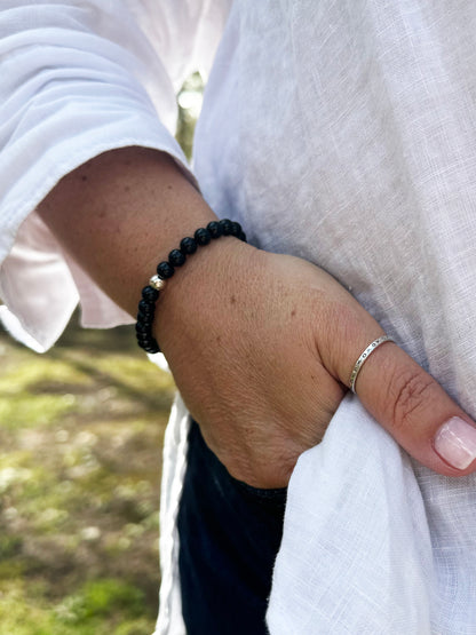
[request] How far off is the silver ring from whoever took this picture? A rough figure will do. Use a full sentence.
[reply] The depth of the silver ring is 336 mm.
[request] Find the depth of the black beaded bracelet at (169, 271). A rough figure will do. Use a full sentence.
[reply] Judging by eye, the black beaded bracelet at (169, 271) is 367 mm from the camera.
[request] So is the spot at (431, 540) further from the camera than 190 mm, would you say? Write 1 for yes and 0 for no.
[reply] 1
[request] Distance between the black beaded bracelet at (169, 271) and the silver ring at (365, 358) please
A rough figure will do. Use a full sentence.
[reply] A straight line from the black beaded bracelet at (169, 271) to the silver ring at (365, 358) would be 82 mm long.
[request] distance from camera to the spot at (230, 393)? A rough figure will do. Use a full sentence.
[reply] The camera is separated from the spot at (230, 393) by 363 mm.
